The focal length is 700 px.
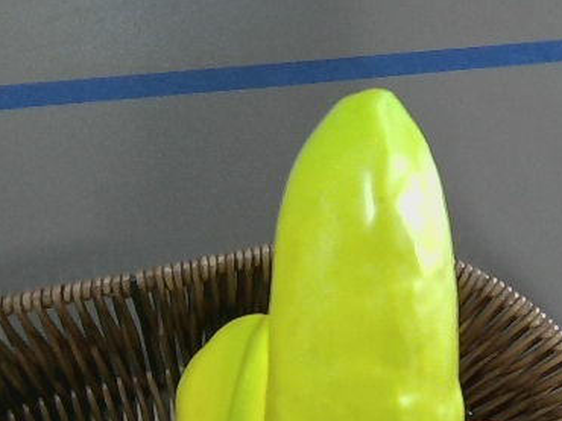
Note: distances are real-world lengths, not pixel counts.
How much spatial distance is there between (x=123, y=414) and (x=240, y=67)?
15.0cm

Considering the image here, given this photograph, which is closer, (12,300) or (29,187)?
(12,300)

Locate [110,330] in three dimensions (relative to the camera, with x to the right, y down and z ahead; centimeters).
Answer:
(-6.1, 4.3, 25.2)

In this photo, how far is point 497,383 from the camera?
0.874ft

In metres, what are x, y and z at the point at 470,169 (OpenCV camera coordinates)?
(0.083, -0.018, 0.305)

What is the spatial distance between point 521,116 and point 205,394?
0.190 metres

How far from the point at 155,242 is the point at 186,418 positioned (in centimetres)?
8.9

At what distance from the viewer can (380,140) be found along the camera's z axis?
141 millimetres

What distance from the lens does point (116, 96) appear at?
298mm

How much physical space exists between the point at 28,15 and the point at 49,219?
0.087 m

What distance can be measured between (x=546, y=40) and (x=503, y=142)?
5.4cm

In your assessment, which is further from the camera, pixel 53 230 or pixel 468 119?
pixel 468 119

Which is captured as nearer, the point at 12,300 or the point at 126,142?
the point at 12,300

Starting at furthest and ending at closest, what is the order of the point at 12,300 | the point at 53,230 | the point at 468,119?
the point at 468,119 → the point at 53,230 → the point at 12,300

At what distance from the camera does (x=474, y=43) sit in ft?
1.034

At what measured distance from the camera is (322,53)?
12.16 inches

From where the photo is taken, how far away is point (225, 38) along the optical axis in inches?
12.06

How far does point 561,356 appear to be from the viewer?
0.812ft

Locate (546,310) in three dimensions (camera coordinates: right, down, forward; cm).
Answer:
(11.5, 4.3, 29.7)

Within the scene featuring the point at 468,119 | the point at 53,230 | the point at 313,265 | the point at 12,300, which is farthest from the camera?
the point at 468,119

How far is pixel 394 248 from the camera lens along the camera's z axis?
132 mm

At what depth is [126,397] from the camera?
0.268 meters

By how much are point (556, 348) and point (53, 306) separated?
17.8cm
